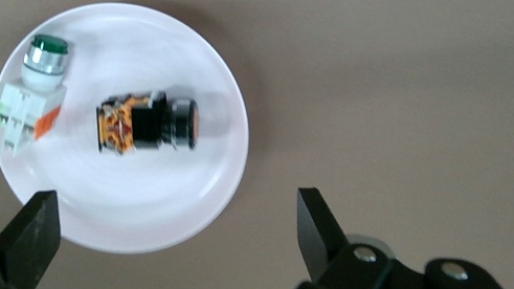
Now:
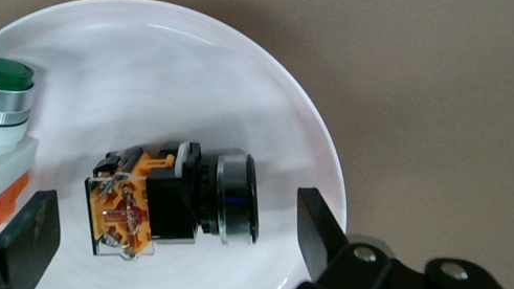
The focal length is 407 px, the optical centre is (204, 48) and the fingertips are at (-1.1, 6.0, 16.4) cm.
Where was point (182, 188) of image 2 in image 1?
[151, 114]
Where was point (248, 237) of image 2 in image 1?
[187, 146]
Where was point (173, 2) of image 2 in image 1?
[153, 8]
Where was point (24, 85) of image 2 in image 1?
[63, 51]
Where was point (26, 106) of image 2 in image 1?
[63, 64]
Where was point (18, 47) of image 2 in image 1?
[59, 29]
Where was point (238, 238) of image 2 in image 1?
[182, 147]
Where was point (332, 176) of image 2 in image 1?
[241, 116]
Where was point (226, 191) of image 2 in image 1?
[176, 119]
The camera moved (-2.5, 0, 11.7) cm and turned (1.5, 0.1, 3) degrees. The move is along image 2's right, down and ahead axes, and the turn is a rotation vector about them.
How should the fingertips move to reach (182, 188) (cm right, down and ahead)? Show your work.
Match in image 1: (151, 114)
Lens distortion: small
Without the rotation = (151, 114) rotated by (-1.5, -0.1, -3) degrees = (154, 128)
Parallax in y = 128 − 188 = -60 px
Pixels from centre = 128 − 48 = 80 px
Depth = (focal length × move down − pixels from centre × move ahead) ÷ parallax = (407 × 0 − 80 × 11.7) ÷ (-60) = (0 − 936) ÷ (-60) = -936 ÷ (-60) = 15.6 cm
Right of the camera = (x − centre x) × depth ÷ focal length = (182 − 204) × 15.6 ÷ 407 = -0.8 cm
Down from the camera = (y − centre y) × depth ÷ focal length = (188 − 48) × 15.6 ÷ 407 = 5.4 cm
From the fingertips = (right, down, depth) − fingertips = (-0.8, 5.4, 15.6) − (-1.1, 6.0, 16.4) = (0.3, -0.6, -0.8) cm
Between the fingers? yes
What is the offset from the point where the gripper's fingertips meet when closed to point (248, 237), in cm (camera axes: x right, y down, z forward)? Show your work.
Match in image 1: (187, 146)
Lens distortion: small
Without the rotation = (187, 146) rotated by (-1.5, -0.1, -3) degrees = (192, 158)
Parallax in y = 158 − 237 = -79 px
Pixels from centre = 158 − 48 = 110 px
Depth = (focal length × move down − pixels from centre × move ahead) ÷ parallax = (407 × 0 − 110 × 11.7) ÷ (-79) = (0 − 1287) ÷ (-79) = -1287 ÷ (-79) = 16.3 cm
Right of the camera = (x − centre x) × depth ÷ focal length = (248 − 204) × 16.3 ÷ 407 = 1.8 cm
Down from the camera = (y − centre y) × depth ÷ focal length = (237 − 48) × 16.3 ÷ 407 = 7.6 cm
From the fingertips = (right, down, depth) − fingertips = (1.8, 7.6, 16.3) − (-1.1, 6.0, 16.4) = (2.9, 1.6, -0.1) cm
Between the fingers? maybe
